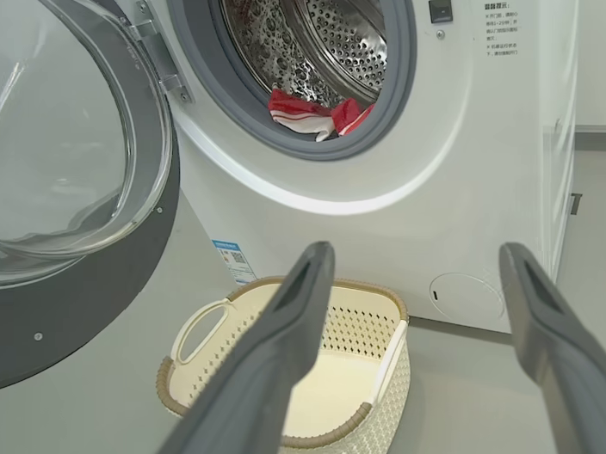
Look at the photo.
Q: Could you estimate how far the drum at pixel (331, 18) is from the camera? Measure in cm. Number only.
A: 67.0
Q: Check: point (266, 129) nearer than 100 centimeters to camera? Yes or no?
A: Yes
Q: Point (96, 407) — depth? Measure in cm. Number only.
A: 72.2
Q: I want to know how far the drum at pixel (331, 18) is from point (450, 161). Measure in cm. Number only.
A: 37.7
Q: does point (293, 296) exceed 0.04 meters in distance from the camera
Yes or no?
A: Yes
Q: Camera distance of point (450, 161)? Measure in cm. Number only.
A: 42.2
